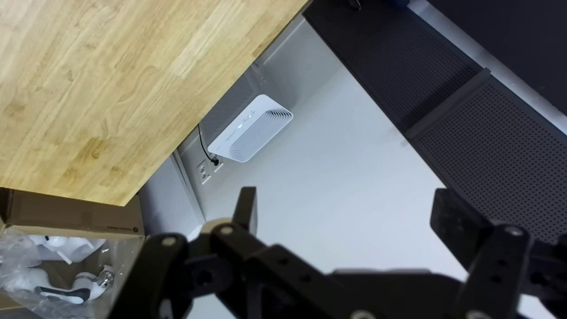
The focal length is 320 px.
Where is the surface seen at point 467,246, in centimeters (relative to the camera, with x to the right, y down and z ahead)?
(7.3, 3.4, 13.0)

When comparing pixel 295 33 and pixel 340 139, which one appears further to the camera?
pixel 295 33

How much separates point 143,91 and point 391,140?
828 mm

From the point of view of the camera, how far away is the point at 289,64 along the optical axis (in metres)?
1.598

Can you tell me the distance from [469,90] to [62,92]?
3.750 ft

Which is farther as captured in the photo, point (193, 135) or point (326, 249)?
point (193, 135)

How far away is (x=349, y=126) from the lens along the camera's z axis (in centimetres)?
129.8

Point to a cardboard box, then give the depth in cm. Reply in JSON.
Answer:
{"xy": [75, 217], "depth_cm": 147.2}

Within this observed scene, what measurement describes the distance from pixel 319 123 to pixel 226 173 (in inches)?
23.48

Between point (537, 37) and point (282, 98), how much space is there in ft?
3.002

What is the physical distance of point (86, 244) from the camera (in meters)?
1.897

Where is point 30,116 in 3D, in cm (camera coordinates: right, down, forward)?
(-59.6, -10.4, 76.4)

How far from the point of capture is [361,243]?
1.165m

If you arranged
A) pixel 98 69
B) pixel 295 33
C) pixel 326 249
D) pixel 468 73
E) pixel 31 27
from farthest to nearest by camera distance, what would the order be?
1. pixel 295 33
2. pixel 326 249
3. pixel 468 73
4. pixel 98 69
5. pixel 31 27

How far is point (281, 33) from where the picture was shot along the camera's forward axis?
1680 millimetres

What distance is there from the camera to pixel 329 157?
4.345ft

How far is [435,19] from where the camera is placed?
1.167 m

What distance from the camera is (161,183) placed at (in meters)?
1.865
